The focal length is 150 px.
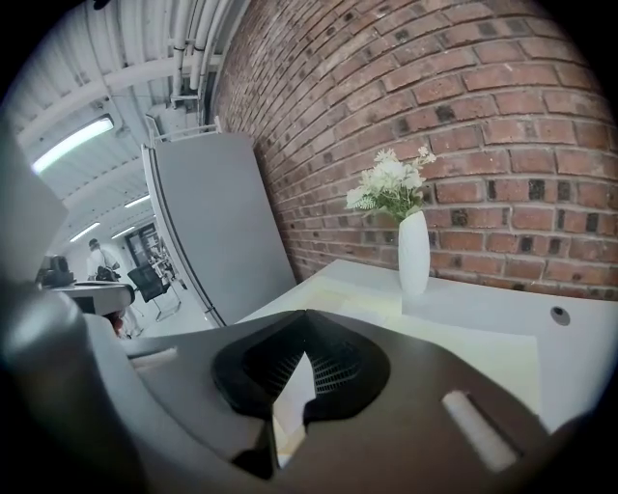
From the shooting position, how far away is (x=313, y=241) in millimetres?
749

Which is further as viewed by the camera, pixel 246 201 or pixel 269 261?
pixel 269 261

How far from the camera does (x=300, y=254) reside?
0.901 m

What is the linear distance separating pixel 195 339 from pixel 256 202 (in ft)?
2.609

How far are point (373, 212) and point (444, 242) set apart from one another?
0.734 ft

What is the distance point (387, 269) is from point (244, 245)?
0.671 meters

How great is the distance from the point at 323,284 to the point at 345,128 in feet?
1.560

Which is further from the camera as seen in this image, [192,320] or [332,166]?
[192,320]

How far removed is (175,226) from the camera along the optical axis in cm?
51.5

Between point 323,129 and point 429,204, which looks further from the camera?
point 323,129

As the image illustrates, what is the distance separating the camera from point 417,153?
0.270 metres

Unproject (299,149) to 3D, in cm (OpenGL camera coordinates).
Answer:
(-3.5, 39.5, -55.2)

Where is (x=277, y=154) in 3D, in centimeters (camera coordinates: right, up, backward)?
(-15.8, 45.6, -68.0)

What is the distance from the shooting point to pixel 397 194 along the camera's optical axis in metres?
0.256

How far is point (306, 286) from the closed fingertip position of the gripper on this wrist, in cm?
31.4

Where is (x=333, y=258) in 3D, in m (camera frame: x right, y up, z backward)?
(0.120, -0.072, -0.676)

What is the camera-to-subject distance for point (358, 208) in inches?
18.52

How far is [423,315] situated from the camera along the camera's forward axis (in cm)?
25.0

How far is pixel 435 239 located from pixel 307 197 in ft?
1.693

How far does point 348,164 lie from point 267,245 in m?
0.595

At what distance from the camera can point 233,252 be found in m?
0.697

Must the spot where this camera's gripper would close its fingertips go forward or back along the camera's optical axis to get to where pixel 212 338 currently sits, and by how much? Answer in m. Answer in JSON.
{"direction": "back", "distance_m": 0.053}

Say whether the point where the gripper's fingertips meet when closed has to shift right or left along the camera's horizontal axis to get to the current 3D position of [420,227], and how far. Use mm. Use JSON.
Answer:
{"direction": "right", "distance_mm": 243}

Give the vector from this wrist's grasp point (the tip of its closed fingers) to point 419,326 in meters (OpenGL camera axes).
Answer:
(0.233, -0.117, -0.123)

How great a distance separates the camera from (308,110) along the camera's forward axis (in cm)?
43.2

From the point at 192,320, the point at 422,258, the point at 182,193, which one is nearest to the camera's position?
the point at 422,258

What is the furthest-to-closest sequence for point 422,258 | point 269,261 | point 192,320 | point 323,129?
point 192,320, point 269,261, point 323,129, point 422,258
